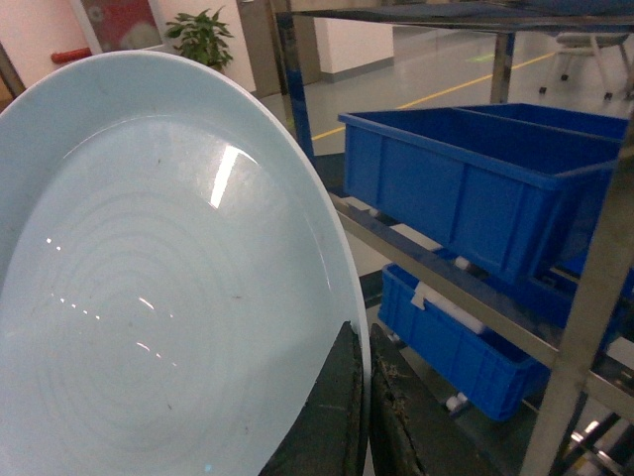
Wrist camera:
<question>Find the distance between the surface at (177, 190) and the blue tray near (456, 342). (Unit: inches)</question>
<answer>33.6 inches</answer>
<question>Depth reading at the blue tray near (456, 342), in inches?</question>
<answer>34.5 inches</answer>
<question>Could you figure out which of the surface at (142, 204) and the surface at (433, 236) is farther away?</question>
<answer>the surface at (433, 236)</answer>
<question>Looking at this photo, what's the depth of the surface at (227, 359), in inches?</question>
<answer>4.8 inches</answer>
